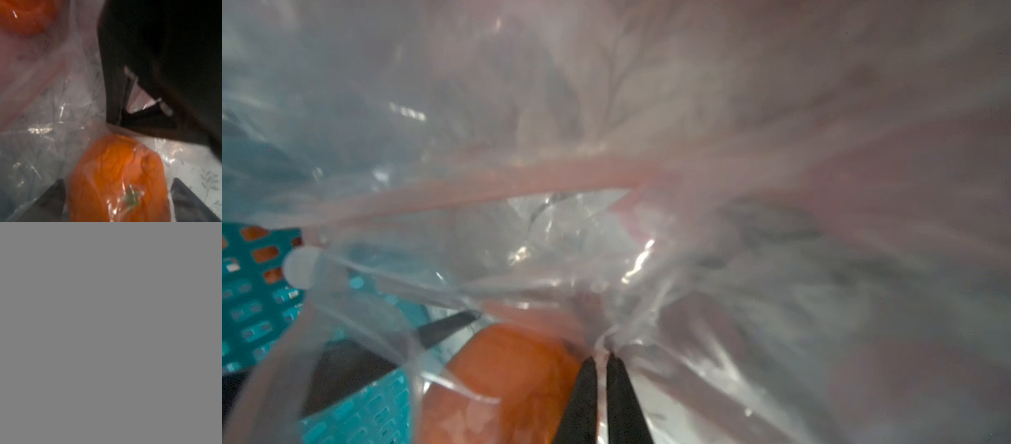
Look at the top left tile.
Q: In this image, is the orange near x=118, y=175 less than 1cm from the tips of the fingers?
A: no
